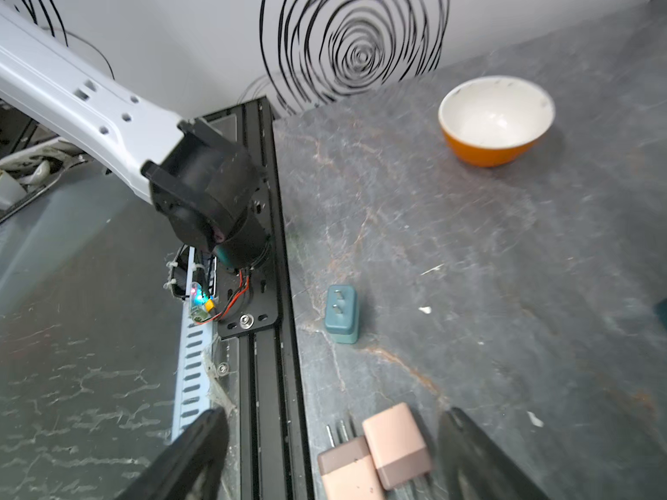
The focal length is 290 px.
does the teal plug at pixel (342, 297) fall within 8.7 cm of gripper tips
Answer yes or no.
No
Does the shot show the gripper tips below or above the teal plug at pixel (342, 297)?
Below
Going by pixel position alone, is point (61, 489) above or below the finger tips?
Below
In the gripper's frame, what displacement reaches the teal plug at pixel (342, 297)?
Right: 0.7 cm, down: 6.0 cm and forward: 15.8 cm
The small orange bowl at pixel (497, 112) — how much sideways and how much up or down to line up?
Right: 20.5 cm and up: 7.8 cm
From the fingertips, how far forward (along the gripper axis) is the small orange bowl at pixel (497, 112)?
About 34.1 cm
